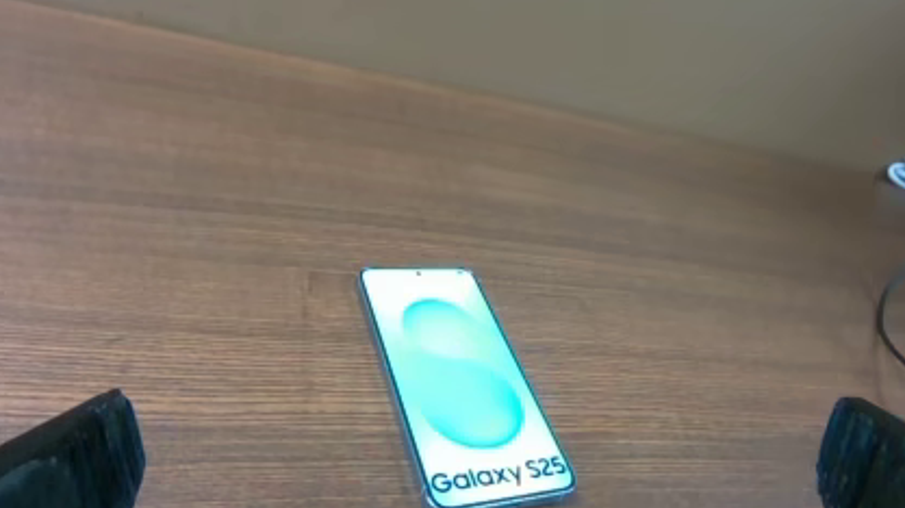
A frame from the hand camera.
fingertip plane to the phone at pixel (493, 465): 146 mm
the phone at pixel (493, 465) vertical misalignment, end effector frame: 169 mm down
